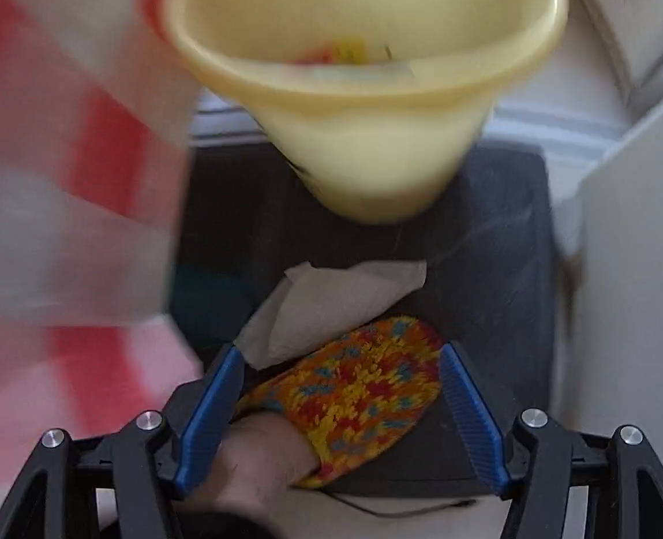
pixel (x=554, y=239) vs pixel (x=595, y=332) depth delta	48 mm
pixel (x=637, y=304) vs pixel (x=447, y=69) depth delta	75 mm
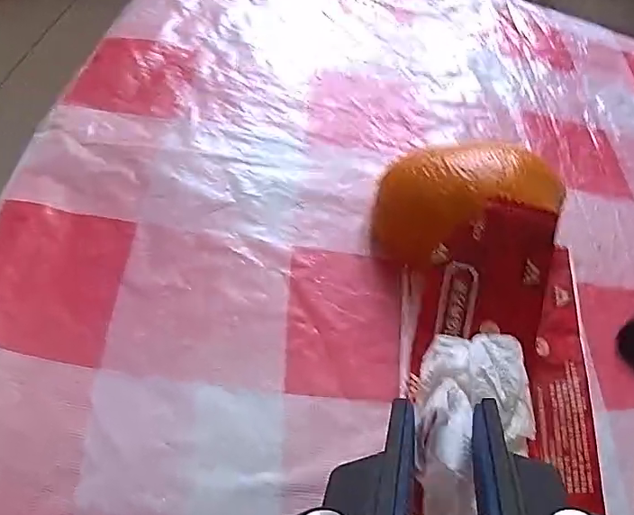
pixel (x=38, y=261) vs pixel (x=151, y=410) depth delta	22 mm
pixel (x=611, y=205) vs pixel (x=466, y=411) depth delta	100 mm
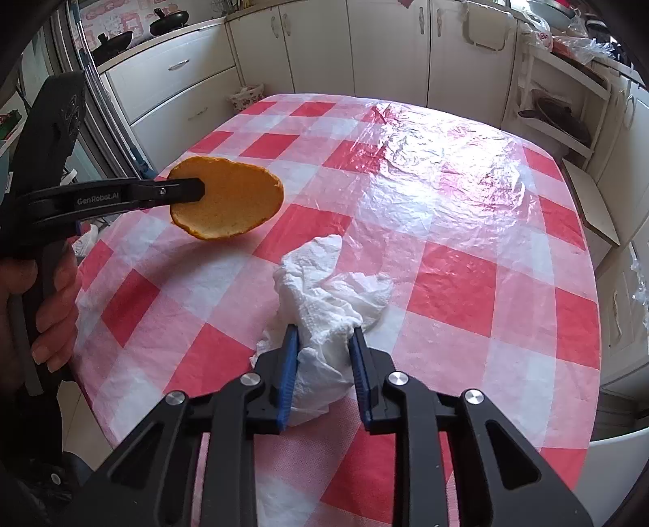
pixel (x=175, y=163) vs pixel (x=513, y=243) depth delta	122 mm
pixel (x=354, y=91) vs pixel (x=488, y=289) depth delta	879 mm
